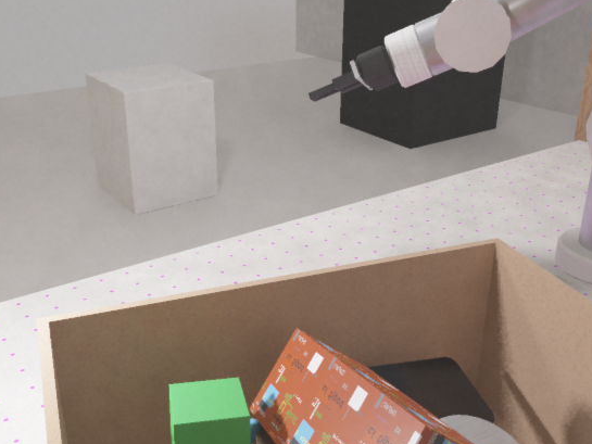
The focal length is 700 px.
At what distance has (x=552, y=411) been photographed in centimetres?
59.0

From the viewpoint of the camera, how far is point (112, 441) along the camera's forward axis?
1.855ft

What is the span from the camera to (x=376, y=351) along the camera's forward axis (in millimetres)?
631

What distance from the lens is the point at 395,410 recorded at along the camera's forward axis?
368 millimetres

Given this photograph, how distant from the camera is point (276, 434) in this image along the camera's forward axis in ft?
1.50

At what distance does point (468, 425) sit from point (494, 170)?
0.88 metres

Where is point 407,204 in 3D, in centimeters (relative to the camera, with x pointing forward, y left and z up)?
(115.4, -18.5, 2.9)

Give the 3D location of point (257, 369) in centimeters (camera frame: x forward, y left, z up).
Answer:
(59.0, 3.2, -12.5)

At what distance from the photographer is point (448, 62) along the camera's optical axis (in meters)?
0.89

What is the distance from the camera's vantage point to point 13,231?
263.2cm

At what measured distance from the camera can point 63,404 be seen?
536 millimetres

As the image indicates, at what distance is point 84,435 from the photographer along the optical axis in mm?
554

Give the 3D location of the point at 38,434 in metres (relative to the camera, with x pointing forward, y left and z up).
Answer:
(0.645, 0.236, -0.196)
